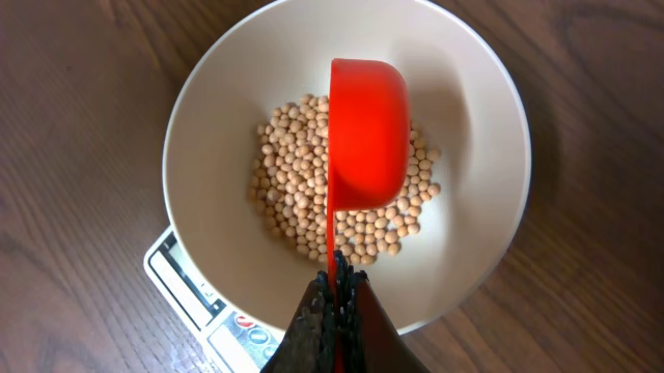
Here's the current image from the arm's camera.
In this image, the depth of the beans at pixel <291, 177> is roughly 213 mm.
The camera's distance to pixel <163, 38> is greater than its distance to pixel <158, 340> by 42 mm.
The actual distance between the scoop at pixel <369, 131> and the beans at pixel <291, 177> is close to 108 mm.
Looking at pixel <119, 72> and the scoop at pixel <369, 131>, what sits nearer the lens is the scoop at pixel <369, 131>.
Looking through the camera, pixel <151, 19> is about 300 mm away.
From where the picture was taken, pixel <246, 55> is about 181 mm away.
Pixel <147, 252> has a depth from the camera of 251 mm.
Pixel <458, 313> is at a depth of 227 mm.
